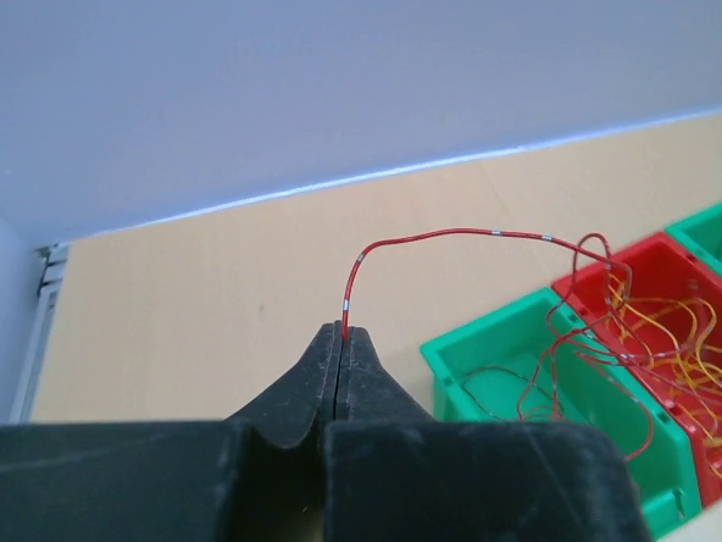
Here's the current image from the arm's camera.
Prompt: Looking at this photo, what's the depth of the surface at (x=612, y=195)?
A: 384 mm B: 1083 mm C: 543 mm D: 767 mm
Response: C

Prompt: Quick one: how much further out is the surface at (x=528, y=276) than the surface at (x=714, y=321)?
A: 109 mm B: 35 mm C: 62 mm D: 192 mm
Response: A

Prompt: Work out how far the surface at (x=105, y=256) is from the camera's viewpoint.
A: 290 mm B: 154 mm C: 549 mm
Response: C

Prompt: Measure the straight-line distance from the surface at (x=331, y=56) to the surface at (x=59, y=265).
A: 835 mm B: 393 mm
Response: B

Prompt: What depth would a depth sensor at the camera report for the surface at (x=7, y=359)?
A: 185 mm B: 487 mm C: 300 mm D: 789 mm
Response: B

